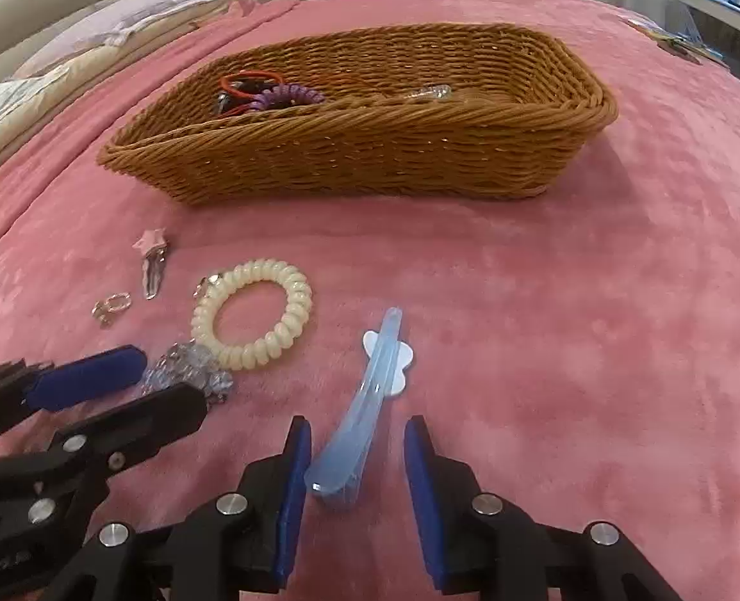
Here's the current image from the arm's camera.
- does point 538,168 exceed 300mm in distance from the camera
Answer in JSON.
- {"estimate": false}
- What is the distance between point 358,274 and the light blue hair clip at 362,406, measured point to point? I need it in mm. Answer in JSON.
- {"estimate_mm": 63}
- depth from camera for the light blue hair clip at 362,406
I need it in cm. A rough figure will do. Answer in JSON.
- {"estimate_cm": 13}
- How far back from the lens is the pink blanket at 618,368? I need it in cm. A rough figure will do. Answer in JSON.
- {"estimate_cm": 12}
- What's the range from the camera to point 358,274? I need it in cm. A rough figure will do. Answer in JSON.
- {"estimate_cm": 17}
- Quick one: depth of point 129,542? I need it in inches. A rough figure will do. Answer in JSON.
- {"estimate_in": 2}
